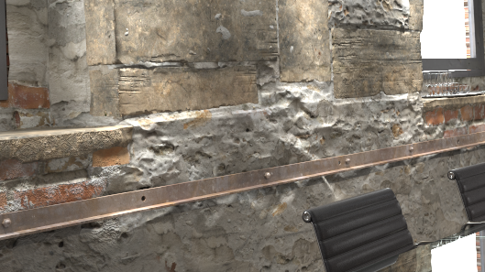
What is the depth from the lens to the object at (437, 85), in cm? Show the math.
Edges: (422, 84), (455, 84)
Actual size across the view ≈ 19.2 cm
Apparent size = 455 - 422 = 33 px
Focal length ≈ 810 px
Distance = focal length * actual size / apparent size = 810 * 19.2 / 33 = 471.3 cm
